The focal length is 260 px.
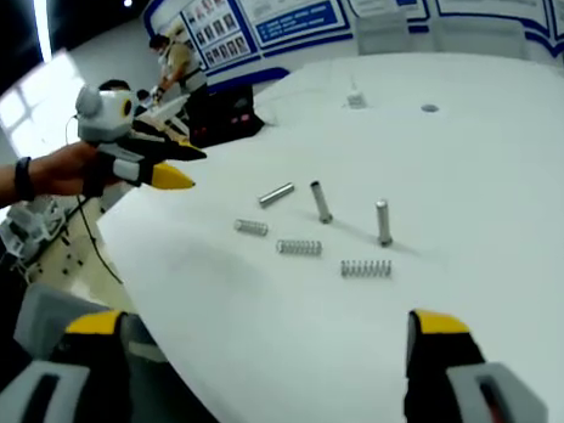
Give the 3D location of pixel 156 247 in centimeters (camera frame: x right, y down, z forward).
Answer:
(-21.9, 6.6, 40.6)

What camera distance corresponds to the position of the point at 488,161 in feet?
0.904

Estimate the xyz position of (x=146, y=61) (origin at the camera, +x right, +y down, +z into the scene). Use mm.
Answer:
(-2419, -2674, 3527)

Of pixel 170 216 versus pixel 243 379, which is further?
pixel 170 216

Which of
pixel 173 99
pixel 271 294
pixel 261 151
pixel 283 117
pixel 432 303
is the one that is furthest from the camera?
pixel 173 99

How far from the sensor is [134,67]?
11.135 feet

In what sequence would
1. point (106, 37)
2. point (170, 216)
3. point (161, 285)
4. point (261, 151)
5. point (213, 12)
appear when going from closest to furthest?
point (161, 285) < point (170, 216) < point (261, 151) < point (213, 12) < point (106, 37)

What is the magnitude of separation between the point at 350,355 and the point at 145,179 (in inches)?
10.25

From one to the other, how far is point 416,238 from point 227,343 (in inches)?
8.87

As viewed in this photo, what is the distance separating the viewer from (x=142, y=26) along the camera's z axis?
3229mm

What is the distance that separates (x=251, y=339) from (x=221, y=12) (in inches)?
131.93

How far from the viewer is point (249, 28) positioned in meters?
2.346

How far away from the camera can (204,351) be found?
0.763ft

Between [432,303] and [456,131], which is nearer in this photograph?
[432,303]

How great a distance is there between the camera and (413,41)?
1538 millimetres

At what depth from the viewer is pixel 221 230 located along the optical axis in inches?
14.94

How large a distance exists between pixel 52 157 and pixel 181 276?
0.798ft

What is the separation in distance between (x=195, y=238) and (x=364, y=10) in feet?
7.357

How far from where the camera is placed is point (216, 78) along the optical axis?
3331mm

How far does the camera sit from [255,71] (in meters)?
2.837

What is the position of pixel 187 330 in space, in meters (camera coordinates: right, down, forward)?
(-0.107, 0.140, 0.260)

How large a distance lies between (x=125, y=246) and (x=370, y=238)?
1.484ft

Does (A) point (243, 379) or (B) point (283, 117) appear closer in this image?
(A) point (243, 379)
